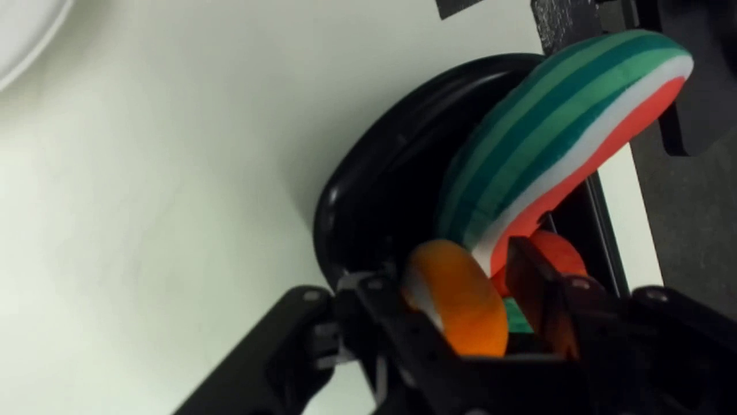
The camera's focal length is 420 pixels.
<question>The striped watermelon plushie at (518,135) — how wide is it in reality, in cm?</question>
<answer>4.4</answer>
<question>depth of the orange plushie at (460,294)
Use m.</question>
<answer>0.152</answer>
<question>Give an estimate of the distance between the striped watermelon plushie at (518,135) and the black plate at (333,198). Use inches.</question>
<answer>2.9</answer>
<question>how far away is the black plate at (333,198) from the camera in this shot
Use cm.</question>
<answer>16.1</answer>
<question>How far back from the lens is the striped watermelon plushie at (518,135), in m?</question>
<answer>0.157</answer>
